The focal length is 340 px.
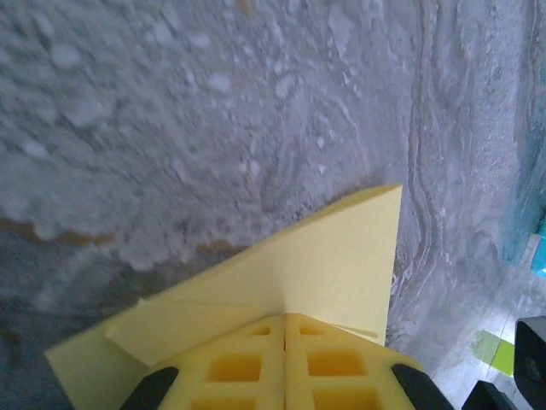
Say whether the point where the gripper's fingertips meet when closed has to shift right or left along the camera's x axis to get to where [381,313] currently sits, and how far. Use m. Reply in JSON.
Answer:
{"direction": "right", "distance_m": 0.039}

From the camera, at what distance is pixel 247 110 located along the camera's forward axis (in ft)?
0.221

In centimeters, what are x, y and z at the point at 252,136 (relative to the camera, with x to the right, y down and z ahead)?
(-0.5, -1.4, 7.0)

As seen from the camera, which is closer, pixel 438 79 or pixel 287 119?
pixel 287 119

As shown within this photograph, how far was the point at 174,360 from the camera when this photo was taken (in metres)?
0.067

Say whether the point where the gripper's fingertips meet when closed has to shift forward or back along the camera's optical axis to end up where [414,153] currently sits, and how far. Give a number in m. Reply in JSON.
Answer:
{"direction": "forward", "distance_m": 0.024}

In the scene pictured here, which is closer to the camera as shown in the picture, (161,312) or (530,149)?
(161,312)

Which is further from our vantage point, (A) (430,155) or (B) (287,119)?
(A) (430,155)

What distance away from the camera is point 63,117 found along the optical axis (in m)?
0.047

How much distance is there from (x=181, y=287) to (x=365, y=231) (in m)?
0.061

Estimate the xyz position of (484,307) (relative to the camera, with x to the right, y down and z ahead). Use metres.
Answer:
(0.163, 0.080, 0.261)

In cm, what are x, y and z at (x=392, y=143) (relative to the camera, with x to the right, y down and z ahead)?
(3.7, -2.0, 10.6)

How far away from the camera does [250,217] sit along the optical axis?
0.248 ft

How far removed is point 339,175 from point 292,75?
0.103 feet

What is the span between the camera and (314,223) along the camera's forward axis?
0.289 feet

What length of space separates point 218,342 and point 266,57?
0.200 ft

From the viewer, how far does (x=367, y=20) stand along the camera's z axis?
8.3 cm

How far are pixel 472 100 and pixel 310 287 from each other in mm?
106

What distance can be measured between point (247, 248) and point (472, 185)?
137 mm

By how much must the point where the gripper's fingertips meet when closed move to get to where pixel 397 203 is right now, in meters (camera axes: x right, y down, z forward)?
(0.039, -0.036, 0.020)

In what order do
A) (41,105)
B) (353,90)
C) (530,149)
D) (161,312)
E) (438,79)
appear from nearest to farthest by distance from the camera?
(41,105)
(161,312)
(353,90)
(438,79)
(530,149)

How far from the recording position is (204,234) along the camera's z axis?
2.70 inches

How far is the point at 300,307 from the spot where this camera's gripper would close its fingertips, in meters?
0.008

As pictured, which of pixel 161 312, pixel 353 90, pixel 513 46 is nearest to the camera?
pixel 161 312

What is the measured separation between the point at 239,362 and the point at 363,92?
2.89 inches

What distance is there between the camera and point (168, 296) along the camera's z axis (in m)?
0.066

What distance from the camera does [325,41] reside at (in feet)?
0.248
